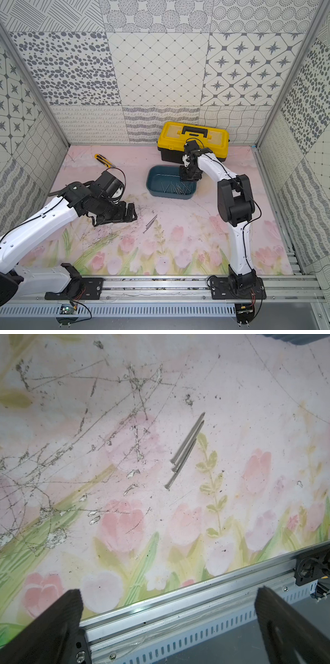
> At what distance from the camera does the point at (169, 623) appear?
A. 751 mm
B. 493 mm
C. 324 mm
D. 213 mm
C.
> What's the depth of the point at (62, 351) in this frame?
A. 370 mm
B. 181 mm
B.
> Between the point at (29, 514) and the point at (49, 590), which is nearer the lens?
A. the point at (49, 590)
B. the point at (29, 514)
B.
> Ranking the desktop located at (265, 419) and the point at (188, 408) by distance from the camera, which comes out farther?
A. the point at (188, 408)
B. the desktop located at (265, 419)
B.
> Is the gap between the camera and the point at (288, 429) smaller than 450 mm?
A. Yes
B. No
A.
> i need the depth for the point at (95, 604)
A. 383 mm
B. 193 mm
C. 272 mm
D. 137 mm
C.
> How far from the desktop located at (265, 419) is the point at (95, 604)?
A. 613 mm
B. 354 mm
B.
